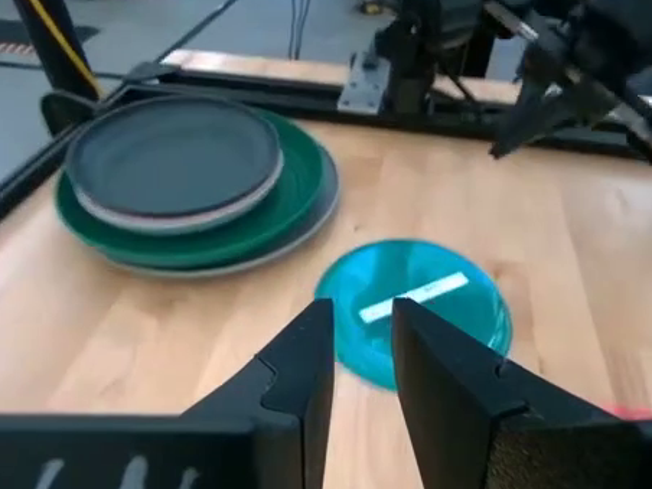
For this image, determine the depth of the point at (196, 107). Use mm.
511
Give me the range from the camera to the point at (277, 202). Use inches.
17.3
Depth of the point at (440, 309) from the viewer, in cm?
37.8
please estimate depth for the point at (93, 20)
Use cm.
362.0
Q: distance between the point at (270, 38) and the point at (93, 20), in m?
1.455
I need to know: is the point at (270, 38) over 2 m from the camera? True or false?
true
